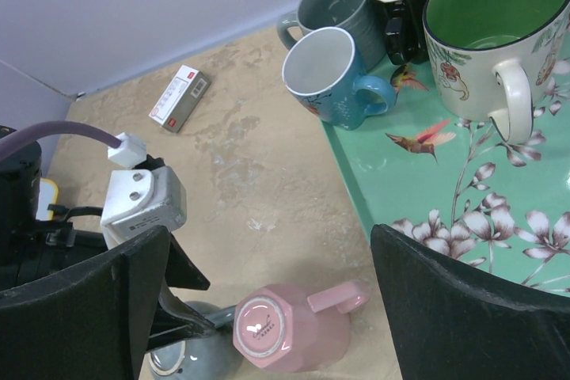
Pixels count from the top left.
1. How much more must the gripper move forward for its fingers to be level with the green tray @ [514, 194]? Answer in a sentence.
For the fingertips to be even with the green tray @ [514, 194], the arm must advance 11.5cm.
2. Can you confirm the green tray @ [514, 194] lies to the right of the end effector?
Yes.
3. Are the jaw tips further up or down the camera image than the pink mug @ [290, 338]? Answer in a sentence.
In the camera image, the jaw tips appear further up.
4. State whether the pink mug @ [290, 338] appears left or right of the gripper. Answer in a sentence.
With respect to the fingers, the pink mug @ [290, 338] is located on the right.
